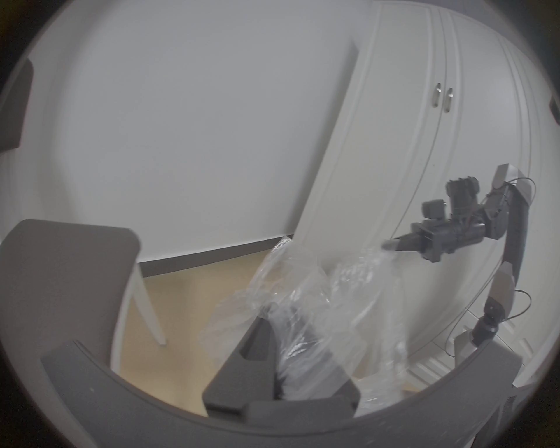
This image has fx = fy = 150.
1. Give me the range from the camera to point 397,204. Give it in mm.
441 millimetres
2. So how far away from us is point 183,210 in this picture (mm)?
554 millimetres
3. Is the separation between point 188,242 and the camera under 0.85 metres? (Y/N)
Y
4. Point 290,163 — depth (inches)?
31.8 inches
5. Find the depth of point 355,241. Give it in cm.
56.4 centimetres
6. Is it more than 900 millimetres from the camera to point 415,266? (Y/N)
N
